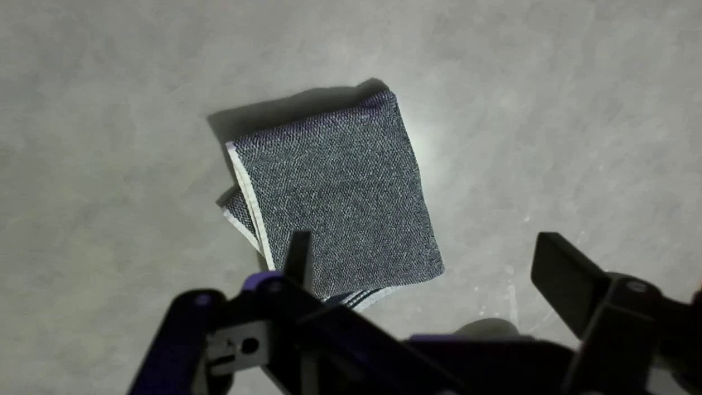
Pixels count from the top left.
The camera sees the surface at x=455, y=221 at a depth of 56.8 cm.
The surface at x=159, y=41 has a depth from the camera of 39.1 cm.
The estimated distance from the surface at x=458, y=71 to the surface at x=159, y=41 is 31.7 cm.
Measured from the camera, the surface at x=357, y=60 is 44.1 cm away.
